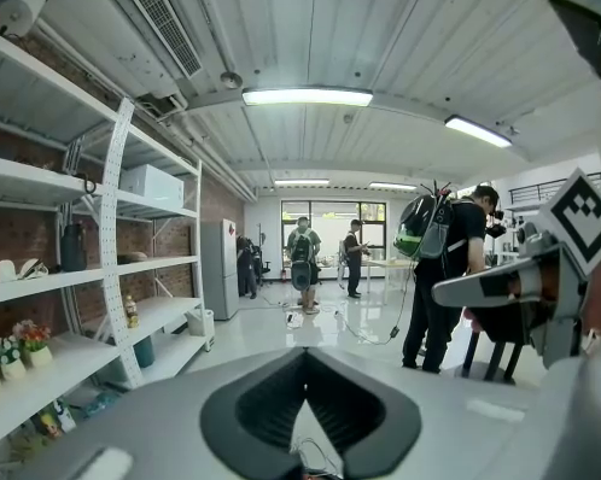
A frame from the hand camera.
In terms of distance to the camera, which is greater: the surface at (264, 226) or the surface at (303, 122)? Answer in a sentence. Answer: The surface at (264, 226), it's more distant.
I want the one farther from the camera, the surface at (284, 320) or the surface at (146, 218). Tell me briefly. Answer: Looks like the surface at (284, 320).
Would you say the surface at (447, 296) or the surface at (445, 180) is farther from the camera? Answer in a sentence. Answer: It would be the surface at (445, 180).
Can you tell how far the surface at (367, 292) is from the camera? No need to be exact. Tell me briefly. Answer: 3.8 meters, roughly.
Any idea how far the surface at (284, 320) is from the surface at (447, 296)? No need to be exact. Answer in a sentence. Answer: I'd say 2.6 meters.
